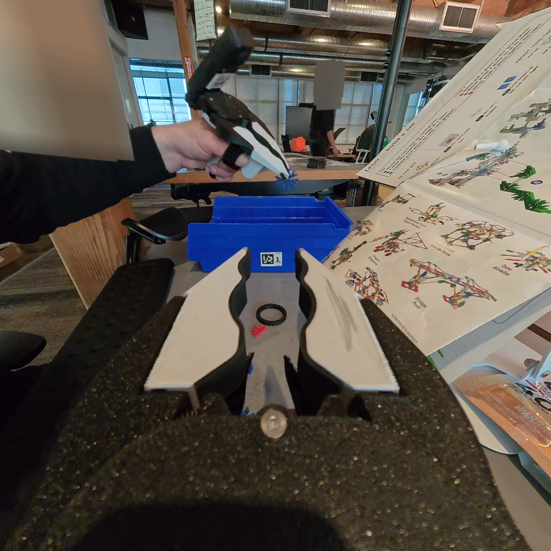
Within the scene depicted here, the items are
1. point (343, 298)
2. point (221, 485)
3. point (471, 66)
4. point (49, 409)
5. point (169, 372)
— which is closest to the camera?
point (221, 485)

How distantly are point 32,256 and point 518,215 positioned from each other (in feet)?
10.403

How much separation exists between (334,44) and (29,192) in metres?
6.831

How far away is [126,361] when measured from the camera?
0.068m

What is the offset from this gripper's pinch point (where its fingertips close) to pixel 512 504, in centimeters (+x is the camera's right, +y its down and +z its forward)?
(17.1, 18.1, 1.5)

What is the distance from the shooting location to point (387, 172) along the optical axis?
0.340 m

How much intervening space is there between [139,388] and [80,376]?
0.242 metres

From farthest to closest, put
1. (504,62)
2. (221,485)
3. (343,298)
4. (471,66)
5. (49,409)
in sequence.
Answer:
(471,66) → (504,62) → (49,409) → (343,298) → (221,485)

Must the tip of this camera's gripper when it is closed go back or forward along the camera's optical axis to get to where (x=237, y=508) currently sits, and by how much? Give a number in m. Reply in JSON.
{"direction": "back", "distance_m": 0.112}

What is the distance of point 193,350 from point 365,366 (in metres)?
0.052

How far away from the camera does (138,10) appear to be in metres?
4.146

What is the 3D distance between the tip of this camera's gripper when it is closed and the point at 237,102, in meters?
0.333

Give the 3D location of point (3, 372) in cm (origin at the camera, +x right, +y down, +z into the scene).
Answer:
(-30.5, 10.9, 25.9)

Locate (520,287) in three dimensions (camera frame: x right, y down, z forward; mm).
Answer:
(137, 7, 129)

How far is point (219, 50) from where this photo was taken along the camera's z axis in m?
0.284

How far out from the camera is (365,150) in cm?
290.7

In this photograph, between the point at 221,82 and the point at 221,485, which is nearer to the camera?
the point at 221,485

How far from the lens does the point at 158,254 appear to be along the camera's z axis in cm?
51.7

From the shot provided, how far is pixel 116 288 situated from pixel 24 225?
0.567 ft

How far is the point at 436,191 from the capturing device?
230mm

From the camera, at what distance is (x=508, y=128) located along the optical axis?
0.236m

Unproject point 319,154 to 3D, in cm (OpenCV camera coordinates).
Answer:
(47.8, -130.4, 249.1)

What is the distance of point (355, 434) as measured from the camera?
0.162ft

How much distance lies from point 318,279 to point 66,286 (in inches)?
88.86

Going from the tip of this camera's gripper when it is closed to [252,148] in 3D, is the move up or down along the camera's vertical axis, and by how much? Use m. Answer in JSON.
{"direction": "up", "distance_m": 0.167}

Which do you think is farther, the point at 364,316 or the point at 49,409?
the point at 49,409

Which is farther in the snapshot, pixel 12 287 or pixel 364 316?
pixel 12 287
